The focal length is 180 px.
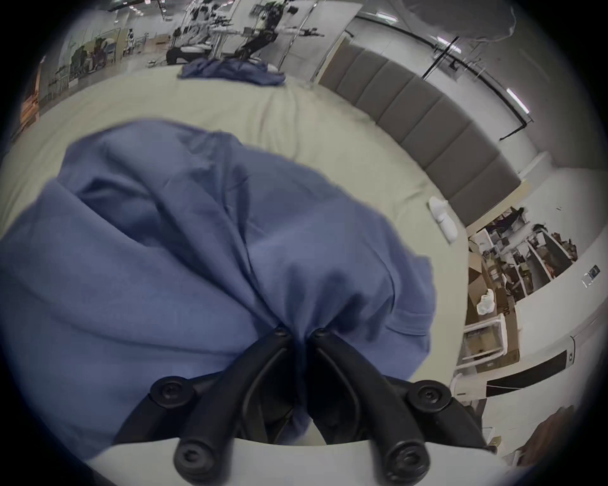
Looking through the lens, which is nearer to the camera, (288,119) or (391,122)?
(288,119)

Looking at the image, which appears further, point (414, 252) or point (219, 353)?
point (414, 252)

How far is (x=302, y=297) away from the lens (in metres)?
0.097

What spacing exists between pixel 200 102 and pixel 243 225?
28.7 centimetres

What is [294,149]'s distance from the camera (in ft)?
0.737

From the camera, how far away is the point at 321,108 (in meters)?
0.424

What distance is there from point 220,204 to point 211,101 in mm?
271

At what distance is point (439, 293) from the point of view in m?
0.215

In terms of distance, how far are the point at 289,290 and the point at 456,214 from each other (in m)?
0.819

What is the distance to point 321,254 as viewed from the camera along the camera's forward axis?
0.106m

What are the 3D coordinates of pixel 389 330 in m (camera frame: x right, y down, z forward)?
(0.063, 0.064, 0.113)

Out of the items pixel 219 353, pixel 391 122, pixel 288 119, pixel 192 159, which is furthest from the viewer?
pixel 391 122

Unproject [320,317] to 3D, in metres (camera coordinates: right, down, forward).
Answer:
(0.009, 0.042, 0.098)

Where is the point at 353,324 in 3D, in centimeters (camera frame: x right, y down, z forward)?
(3.1, 5.1, 10.4)

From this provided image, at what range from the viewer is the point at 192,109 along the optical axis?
18.9 cm

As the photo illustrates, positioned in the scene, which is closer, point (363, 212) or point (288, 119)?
point (363, 212)

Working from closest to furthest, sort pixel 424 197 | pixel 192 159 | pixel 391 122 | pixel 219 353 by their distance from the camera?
1. pixel 219 353
2. pixel 192 159
3. pixel 424 197
4. pixel 391 122

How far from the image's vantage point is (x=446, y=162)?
0.531m

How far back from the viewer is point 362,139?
0.404 metres

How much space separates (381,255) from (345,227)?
3.4 cm

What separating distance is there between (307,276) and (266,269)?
0.93 inches

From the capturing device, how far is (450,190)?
1.855ft

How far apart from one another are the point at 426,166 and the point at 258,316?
2.735ft
